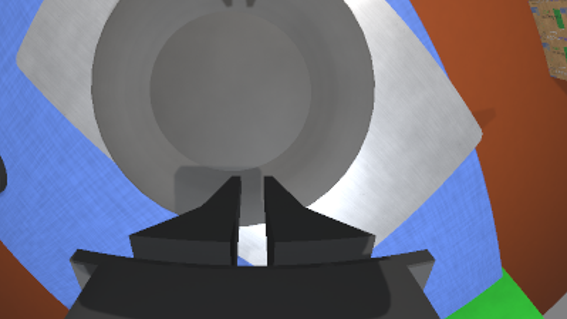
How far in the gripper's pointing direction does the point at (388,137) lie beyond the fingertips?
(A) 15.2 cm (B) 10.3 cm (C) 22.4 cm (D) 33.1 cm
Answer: (A)
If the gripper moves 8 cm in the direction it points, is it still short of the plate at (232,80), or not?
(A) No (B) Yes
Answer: (B)
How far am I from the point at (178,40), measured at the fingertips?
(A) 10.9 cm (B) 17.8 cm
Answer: (B)
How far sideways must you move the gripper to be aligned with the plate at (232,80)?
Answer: Left: 1.9 cm
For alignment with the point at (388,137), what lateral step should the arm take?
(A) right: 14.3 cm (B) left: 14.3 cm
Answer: (A)
